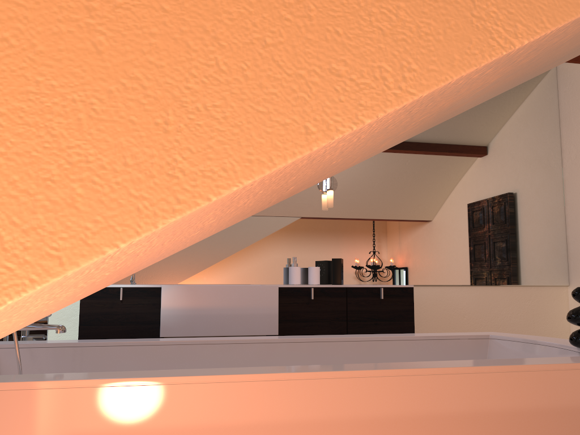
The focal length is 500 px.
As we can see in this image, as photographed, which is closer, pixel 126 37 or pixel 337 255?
pixel 126 37

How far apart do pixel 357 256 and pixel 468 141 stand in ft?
3.89

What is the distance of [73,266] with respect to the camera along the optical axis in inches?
11.6

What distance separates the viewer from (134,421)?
1.14 metres

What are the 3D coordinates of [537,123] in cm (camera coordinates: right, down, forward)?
(182, -84, 369)

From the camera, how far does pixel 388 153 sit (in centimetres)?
343

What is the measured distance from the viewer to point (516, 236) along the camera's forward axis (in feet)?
11.6

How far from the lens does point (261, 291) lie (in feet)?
8.91

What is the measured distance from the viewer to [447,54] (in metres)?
0.36

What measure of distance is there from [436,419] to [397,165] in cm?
239

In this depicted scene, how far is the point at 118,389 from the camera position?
1131mm

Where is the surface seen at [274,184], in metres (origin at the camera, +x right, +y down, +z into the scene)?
(-0.01, -0.04, 0.41)

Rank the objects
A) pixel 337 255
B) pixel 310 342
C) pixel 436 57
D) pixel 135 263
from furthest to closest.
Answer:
pixel 337 255 → pixel 310 342 → pixel 135 263 → pixel 436 57

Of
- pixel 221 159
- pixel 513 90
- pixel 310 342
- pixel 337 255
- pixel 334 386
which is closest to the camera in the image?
pixel 221 159

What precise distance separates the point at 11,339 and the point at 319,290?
253 cm

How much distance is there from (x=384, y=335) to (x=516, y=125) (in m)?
2.39

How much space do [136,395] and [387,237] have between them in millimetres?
2459

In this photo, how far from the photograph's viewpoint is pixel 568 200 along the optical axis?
11.8 feet

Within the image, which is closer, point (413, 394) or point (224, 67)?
point (224, 67)

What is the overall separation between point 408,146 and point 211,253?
5.04ft

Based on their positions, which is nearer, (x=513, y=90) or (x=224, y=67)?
(x=224, y=67)

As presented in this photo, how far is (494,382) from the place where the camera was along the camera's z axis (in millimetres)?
1307

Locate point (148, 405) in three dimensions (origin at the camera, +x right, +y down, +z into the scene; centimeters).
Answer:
(-32, 38, 114)
